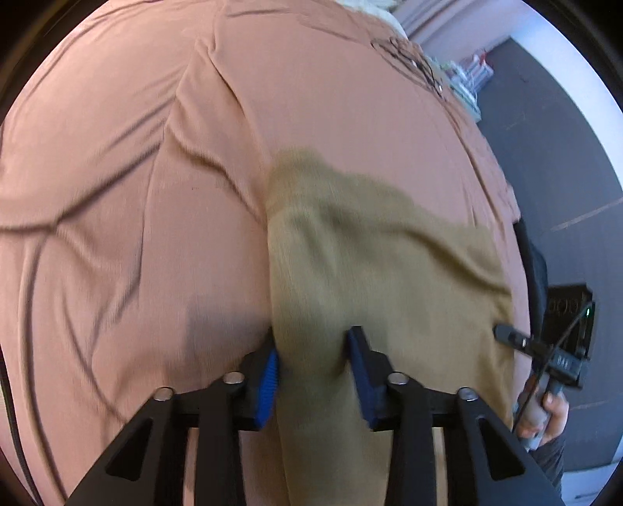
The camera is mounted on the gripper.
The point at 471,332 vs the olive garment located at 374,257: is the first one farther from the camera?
yes

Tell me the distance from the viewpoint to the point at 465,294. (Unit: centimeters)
19.4 cm

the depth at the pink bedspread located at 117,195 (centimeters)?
9.0 cm

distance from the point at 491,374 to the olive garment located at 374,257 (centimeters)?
19.1 cm

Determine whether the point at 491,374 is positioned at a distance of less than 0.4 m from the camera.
yes

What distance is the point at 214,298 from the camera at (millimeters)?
106 mm

